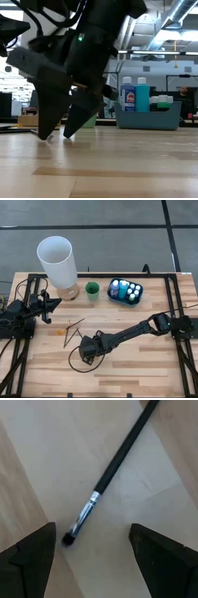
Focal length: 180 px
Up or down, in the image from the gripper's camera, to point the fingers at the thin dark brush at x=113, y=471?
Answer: Up.
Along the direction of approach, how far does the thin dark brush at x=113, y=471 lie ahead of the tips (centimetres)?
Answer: Approximately 1.7 centimeters.
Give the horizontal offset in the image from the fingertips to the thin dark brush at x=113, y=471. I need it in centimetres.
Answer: Right 1.2 centimeters.
